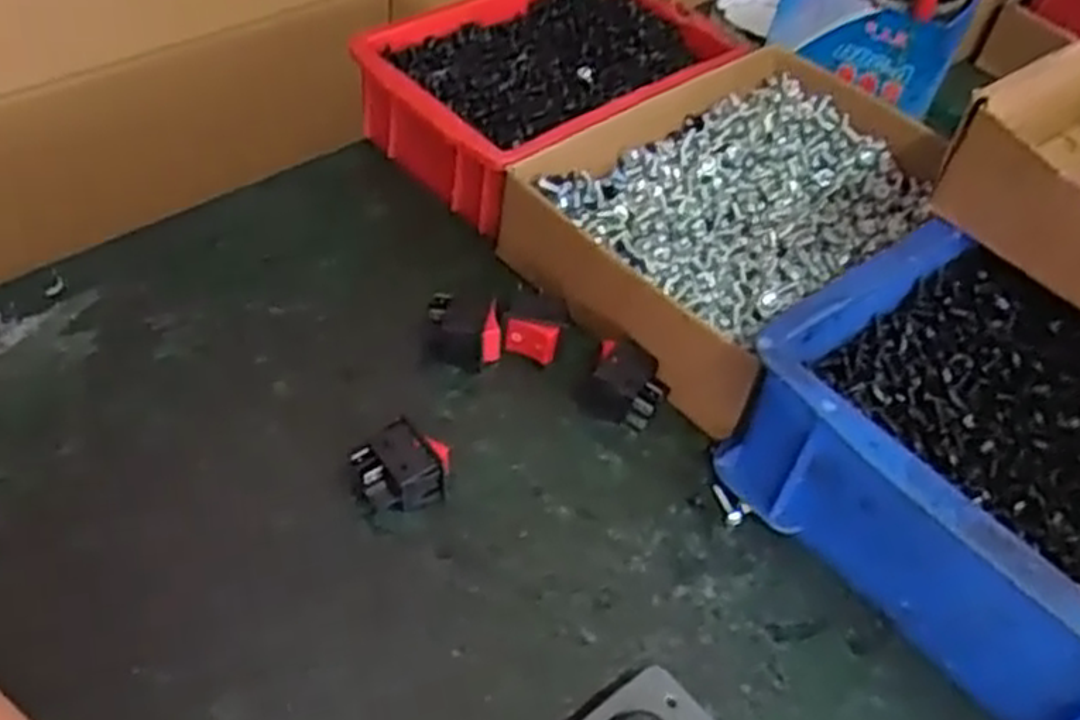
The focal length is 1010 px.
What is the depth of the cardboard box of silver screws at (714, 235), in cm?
52.3
